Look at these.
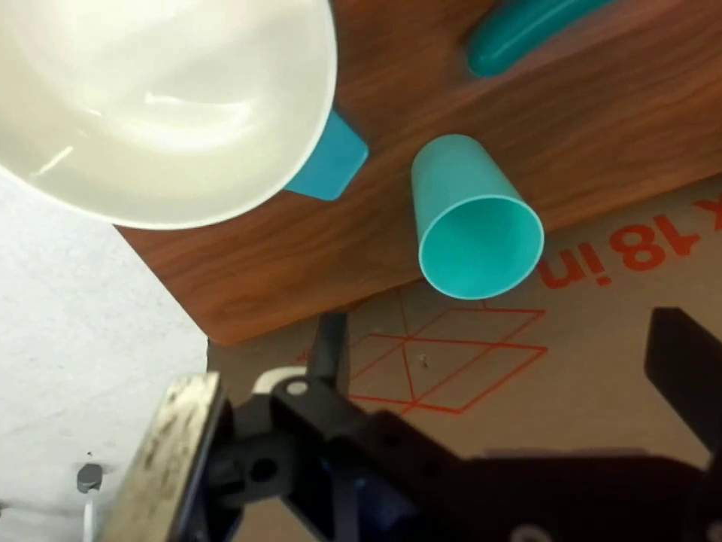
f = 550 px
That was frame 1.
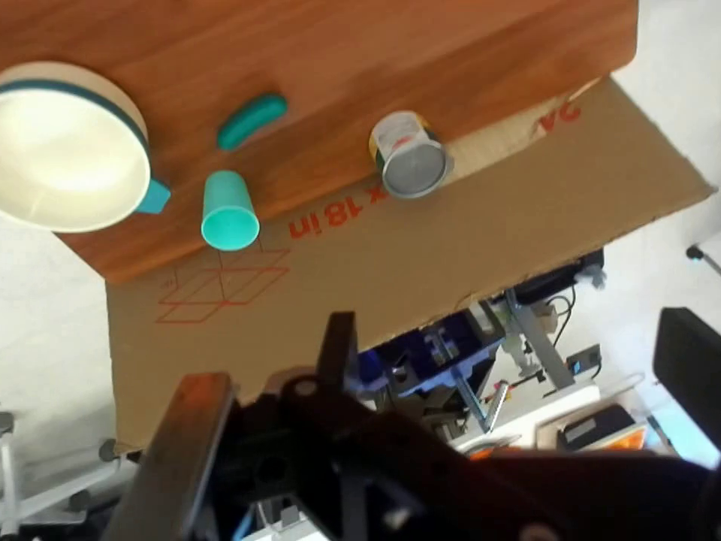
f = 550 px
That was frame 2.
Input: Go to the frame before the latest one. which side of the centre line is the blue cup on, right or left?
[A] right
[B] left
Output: [A]
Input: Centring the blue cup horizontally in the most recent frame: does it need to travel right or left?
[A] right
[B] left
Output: [A]
